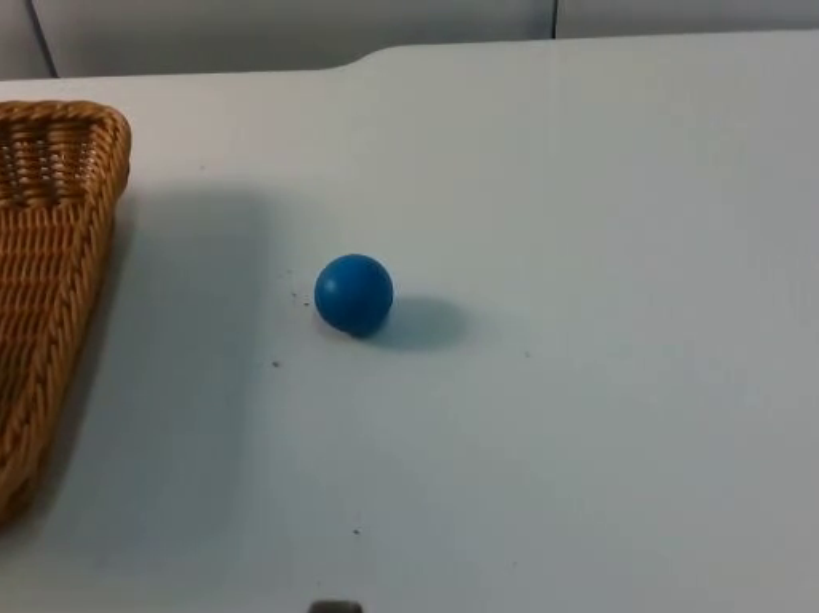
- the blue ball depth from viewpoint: 19.6 in
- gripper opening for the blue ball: 1.6 in
